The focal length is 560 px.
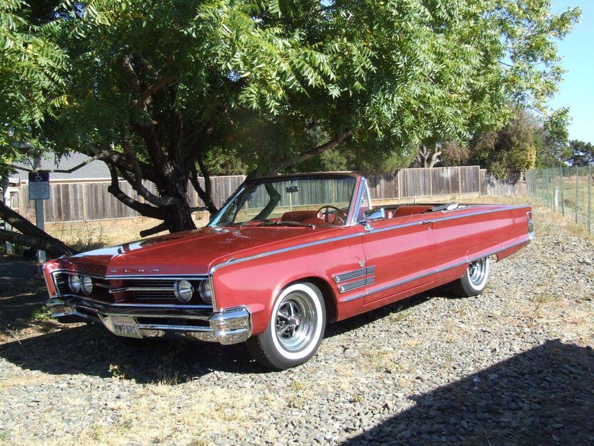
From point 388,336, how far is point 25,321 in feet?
14.8

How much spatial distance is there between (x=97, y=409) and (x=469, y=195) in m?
31.8

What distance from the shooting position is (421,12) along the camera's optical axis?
21.0 feet

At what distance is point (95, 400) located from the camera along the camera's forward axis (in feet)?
13.9

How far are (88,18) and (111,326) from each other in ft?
9.20

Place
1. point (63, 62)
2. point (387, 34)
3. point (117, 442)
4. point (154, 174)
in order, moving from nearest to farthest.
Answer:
point (117, 442)
point (63, 62)
point (387, 34)
point (154, 174)

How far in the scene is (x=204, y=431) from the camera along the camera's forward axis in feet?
12.0

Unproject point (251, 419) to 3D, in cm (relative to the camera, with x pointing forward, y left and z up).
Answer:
(383, 31, -133)

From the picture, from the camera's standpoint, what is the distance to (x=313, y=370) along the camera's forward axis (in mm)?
4703

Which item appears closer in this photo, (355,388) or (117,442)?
(117,442)

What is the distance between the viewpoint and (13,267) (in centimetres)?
1180

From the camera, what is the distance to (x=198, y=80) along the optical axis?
5.84 meters

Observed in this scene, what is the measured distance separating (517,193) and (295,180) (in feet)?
112

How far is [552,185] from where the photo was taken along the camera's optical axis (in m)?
19.3

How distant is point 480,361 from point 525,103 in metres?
9.84

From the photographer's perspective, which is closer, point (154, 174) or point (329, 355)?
point (329, 355)

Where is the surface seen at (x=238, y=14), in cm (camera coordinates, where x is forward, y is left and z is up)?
(514, 53, 190)

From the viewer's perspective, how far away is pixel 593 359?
482cm

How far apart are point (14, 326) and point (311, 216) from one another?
154 inches

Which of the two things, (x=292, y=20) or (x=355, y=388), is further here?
(x=292, y=20)

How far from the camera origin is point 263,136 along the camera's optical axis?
8578mm

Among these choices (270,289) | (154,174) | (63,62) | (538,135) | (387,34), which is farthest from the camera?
(538,135)

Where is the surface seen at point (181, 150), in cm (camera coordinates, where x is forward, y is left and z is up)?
(905, 186, 116)
